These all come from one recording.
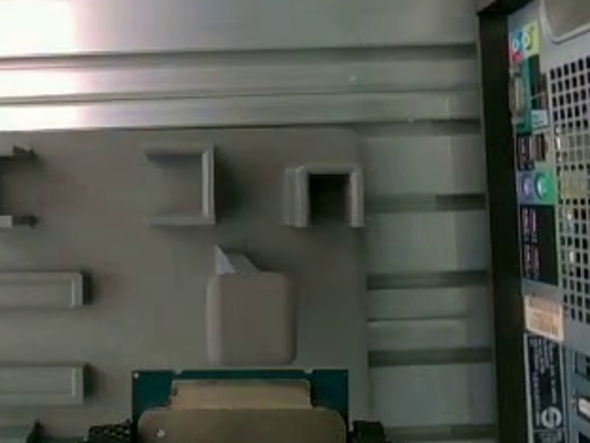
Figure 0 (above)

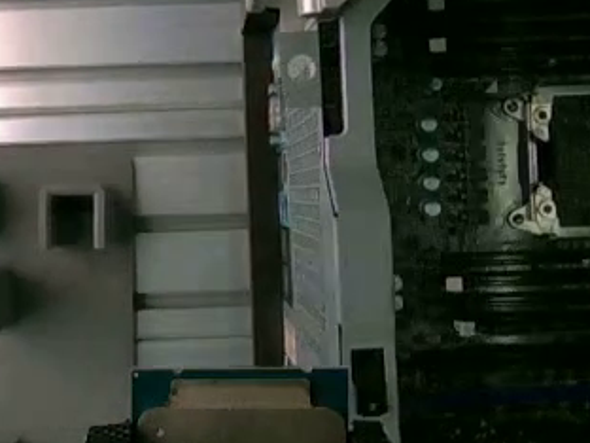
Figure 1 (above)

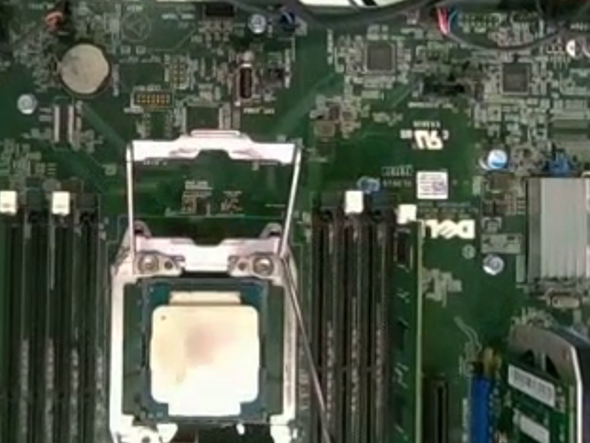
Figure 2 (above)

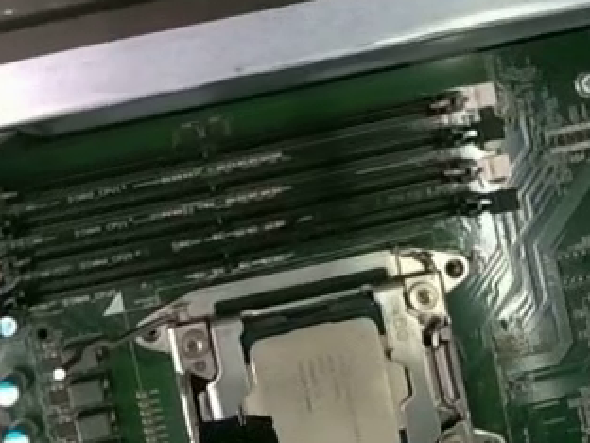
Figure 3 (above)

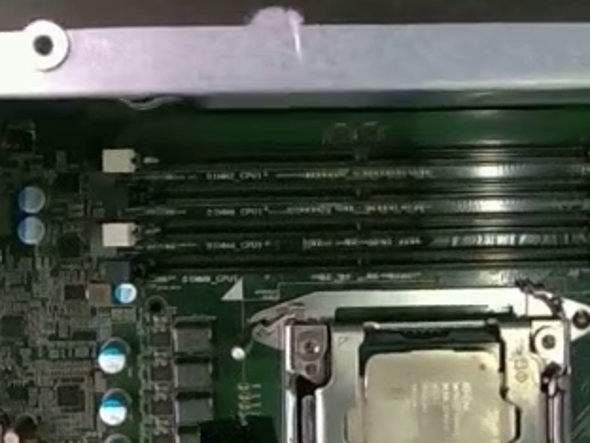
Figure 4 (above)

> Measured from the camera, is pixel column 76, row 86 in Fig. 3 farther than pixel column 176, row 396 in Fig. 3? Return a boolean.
False
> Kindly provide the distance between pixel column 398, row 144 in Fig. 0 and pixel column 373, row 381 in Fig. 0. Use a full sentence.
The distance separating pixel column 398, row 144 in Fig. 0 and pixel column 373, row 381 in Fig. 0 is roughly 4.9 in.
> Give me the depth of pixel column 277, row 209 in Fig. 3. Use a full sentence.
Seen from the camera, pixel column 277, row 209 in Fig. 3 lies at a depth of 9.0 in.
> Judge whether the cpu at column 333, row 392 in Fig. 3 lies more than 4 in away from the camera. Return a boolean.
True
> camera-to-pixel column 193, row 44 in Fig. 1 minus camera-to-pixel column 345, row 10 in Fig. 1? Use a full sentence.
The depth offset of pixel column 193, row 44 in Fig. 1 relative to pixel column 345, row 10 in Fig. 1 is 5.9 in.
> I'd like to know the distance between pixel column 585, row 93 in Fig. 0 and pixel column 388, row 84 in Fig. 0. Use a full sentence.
The distance of pixel column 585, row 93 in Fig. 0 from pixel column 388, row 84 in Fig. 0 is about 4.1 in.
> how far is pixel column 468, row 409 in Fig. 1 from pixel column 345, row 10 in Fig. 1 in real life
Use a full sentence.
The straight-line distance between pixel column 345, row 10 in Fig. 1 and pixel column 468, row 409 in Fig. 1 is 8.5 in.
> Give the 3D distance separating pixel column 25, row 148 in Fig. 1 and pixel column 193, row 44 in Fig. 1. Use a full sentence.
A straight line from pixel column 25, row 148 in Fig. 1 to pixel column 193, row 44 in Fig. 1 would be 4.1 in long.
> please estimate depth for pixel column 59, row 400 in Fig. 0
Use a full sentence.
The z-distance from the camera to pixel column 59, row 400 in Fig. 0 is 14.4 in.
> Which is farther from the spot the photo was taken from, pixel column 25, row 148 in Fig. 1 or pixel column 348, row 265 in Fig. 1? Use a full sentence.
Between pixel column 25, row 148 in Fig. 1 and pixel column 348, row 265 in Fig. 1, the more distant from the lens is pixel column 25, row 148 in Fig. 1.
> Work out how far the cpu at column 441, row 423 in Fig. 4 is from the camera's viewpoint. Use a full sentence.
Looking through the camera, the cpu at column 441, row 423 in Fig. 4 is about 8.9 in away.
